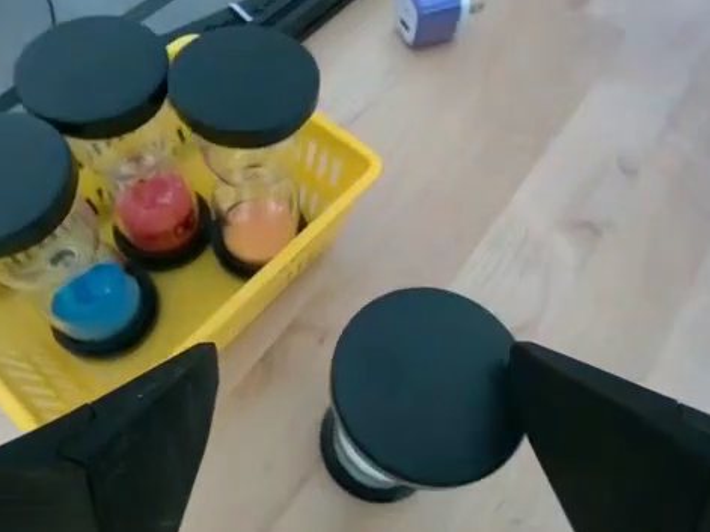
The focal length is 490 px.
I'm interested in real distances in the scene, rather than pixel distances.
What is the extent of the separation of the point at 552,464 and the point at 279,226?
0.13 m

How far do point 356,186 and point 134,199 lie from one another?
87mm

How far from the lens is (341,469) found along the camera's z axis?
0.611ft

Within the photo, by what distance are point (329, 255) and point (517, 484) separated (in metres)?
0.12

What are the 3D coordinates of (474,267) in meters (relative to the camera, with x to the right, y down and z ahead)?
(0.057, 0.001, 0.240)

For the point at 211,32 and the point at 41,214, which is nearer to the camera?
the point at 41,214

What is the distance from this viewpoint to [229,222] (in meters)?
0.19

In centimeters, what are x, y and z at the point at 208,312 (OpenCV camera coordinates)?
(-6.5, 2.1, 21.2)

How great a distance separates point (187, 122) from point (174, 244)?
8.2cm

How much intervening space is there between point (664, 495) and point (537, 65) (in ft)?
0.97

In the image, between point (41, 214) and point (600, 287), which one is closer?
point (41, 214)

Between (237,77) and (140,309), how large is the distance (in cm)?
10.7

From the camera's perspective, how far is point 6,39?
139.8 centimetres

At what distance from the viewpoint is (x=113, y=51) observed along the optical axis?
0.477 ft

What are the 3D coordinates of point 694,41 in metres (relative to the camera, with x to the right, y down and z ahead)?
(0.217, -0.144, 0.332)

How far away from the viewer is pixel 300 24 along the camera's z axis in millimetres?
296

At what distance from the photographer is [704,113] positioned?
30.3 centimetres

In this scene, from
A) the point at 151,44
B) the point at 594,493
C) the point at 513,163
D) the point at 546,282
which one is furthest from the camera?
the point at 513,163

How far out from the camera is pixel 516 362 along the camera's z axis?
4.24 inches

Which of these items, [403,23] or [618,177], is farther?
[403,23]

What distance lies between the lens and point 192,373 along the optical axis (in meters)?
0.09

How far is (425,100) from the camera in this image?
11.36 inches

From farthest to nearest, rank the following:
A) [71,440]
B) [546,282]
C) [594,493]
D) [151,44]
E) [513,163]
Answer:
[513,163]
[546,282]
[151,44]
[594,493]
[71,440]
